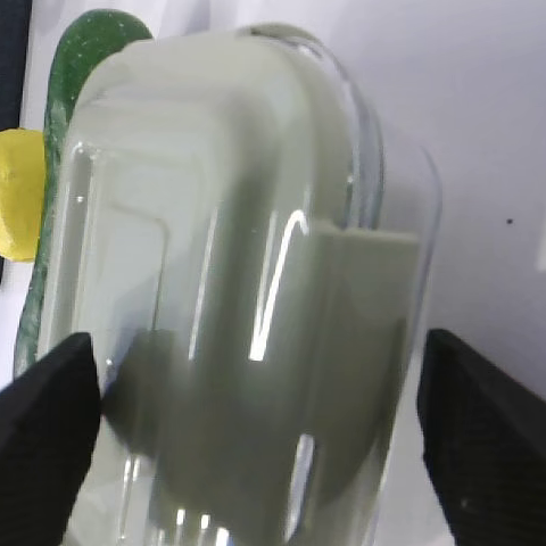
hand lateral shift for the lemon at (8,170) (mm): 116 to the left
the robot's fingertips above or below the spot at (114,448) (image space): above
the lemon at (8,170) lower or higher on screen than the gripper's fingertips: higher
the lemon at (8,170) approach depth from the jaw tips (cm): 16.5
